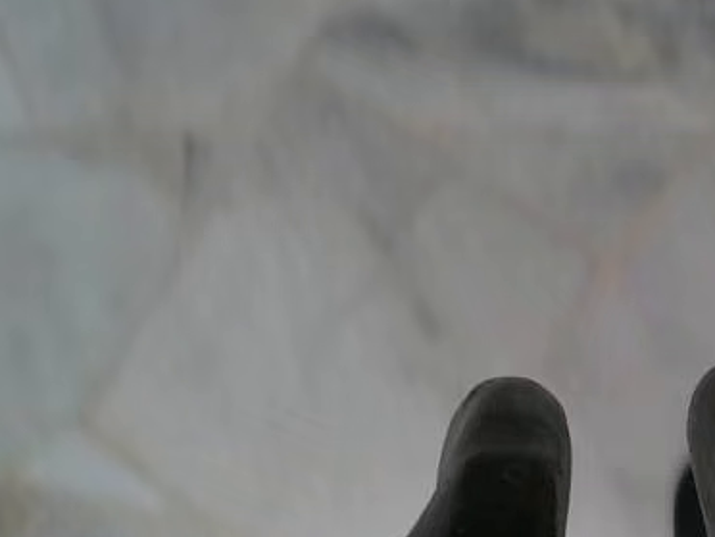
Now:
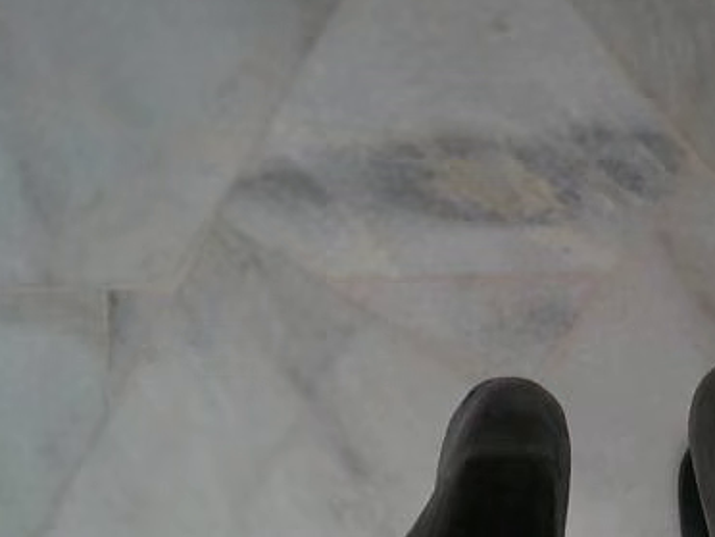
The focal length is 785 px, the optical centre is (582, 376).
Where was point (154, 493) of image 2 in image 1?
[221, 345]
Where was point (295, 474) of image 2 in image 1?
[367, 330]
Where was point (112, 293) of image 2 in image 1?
[188, 137]
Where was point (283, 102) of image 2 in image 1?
out of view
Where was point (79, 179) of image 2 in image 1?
[160, 19]
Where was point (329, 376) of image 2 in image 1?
[408, 230]
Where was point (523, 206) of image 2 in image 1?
[619, 63]
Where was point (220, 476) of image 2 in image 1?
[290, 329]
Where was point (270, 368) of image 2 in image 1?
[347, 220]
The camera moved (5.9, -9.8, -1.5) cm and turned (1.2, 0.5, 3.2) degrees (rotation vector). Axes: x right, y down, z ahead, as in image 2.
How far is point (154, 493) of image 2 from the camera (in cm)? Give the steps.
Match in image 1: (221, 345)
Lens distortion: small
Corrected for the turn = (221, 345) rotated by (-1.2, -0.5, -3.2) degrees = (212, 382)
Shift in y = 382 - 493 = -111 px
Pixels from centre = 382 - 376 = 6 px
Depth = (focal length · move down - pixels from centre · move ahead) / shift = (785 · (-9.8) - 6 · (-1.5)) / (-111) = (-7693 - (-9)) / (-111) = -7684 / (-111) = 69.2 cm
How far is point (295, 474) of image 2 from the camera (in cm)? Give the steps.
Match in image 1: (367, 330)
Lens distortion: small
Corrected for the turn = (367, 330) rotated by (-1.2, -0.5, -3.2) degrees = (358, 359)
Shift in y = 359 - 474 = -115 px
Pixels from centre = 359 - 376 = -17 px
Depth = (focal length · move down - pixels from centre · move ahead) / shift = (785 · (-9.8) - (-17) · (-1.5)) / (-115) = (-7693 - 25.5) / (-115) = -7718.5 / (-115) = 67.1 cm
